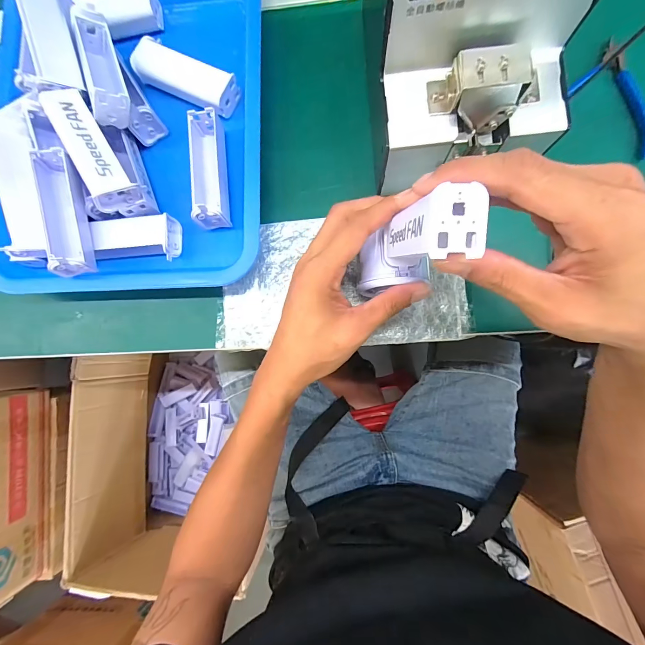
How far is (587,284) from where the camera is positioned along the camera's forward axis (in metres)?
0.157

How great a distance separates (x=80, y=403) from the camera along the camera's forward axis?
0.648 metres

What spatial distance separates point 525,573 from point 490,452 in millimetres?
136

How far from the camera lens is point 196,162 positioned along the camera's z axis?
0.313 metres

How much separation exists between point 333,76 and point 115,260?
0.935 ft

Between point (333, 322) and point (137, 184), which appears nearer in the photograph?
point (333, 322)

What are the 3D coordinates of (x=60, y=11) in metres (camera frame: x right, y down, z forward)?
(-0.235, -0.279, 0.295)

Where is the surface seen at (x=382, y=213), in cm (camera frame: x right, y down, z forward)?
(4.0, -7.2, 21.7)

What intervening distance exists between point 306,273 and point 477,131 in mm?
158

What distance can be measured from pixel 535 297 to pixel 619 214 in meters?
0.047

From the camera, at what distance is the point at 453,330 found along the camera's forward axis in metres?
0.291

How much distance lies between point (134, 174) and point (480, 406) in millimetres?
509

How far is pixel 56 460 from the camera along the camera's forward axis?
72.0 centimetres

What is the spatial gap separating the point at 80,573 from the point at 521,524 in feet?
3.130

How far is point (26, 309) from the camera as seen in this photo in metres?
0.330

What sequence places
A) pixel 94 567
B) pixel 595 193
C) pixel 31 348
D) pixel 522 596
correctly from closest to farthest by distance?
pixel 595 193 < pixel 522 596 < pixel 31 348 < pixel 94 567

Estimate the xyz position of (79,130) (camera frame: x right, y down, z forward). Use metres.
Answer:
(-0.204, -0.161, 0.275)

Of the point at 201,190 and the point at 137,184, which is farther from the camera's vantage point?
the point at 201,190

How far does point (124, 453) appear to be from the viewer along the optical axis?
0.753m

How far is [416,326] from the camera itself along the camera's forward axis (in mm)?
290

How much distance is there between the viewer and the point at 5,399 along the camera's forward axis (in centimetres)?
62.9

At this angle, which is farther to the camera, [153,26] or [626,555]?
[153,26]

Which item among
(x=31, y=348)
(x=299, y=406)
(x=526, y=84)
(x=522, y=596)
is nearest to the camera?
(x=526, y=84)
